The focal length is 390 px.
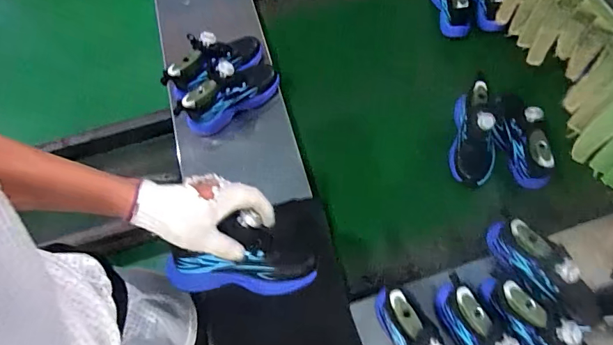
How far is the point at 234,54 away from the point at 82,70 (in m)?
1.984

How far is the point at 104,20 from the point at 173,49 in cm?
147.1

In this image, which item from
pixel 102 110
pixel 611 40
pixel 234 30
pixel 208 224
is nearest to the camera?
pixel 208 224

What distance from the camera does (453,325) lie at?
60.4 centimetres

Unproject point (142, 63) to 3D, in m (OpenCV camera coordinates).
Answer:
(-0.982, -0.664, 2.428)

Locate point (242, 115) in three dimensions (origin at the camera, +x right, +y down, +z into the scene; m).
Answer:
(-0.138, -0.125, 0.861)

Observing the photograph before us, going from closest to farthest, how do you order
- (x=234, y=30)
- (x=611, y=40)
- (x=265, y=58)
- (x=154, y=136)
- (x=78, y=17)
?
(x=611, y=40)
(x=265, y=58)
(x=234, y=30)
(x=154, y=136)
(x=78, y=17)

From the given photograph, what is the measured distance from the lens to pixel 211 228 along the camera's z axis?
48.0 cm

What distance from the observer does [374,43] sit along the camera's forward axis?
0.982 metres

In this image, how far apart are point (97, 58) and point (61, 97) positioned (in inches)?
12.95

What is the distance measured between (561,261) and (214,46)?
0.736m

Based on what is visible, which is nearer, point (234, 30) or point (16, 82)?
point (234, 30)

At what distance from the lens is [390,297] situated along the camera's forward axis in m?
0.588

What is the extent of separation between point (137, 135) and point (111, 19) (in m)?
1.299

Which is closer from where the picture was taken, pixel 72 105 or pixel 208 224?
pixel 208 224

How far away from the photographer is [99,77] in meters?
2.466

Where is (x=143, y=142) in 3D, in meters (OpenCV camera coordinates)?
(-0.564, -0.107, 1.416)

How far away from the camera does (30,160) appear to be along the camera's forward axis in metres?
0.429

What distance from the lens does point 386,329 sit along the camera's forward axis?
2.052 feet

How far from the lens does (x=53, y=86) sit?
2.424 meters

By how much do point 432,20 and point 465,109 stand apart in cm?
33.9

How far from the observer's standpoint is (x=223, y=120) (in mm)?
819
